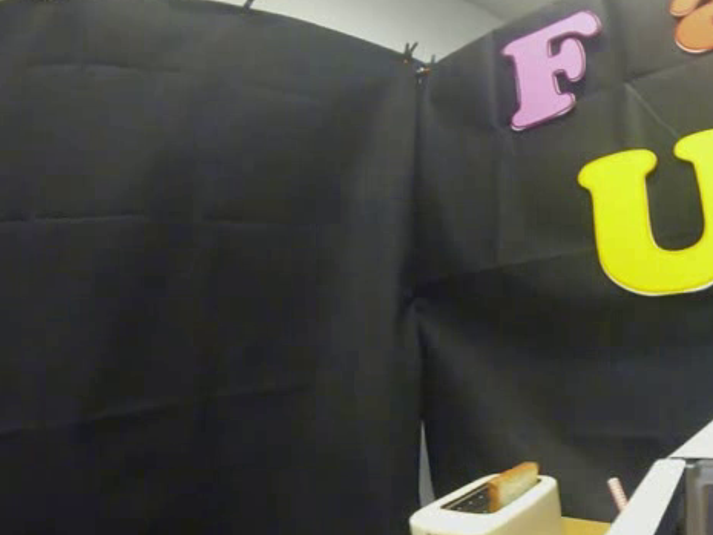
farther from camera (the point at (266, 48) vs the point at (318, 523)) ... The point at (266, 48).
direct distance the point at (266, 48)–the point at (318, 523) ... 117.0 cm.
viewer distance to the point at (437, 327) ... 106.3 cm.
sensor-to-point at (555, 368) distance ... 82.6 cm.
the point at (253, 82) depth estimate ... 104.8 cm.
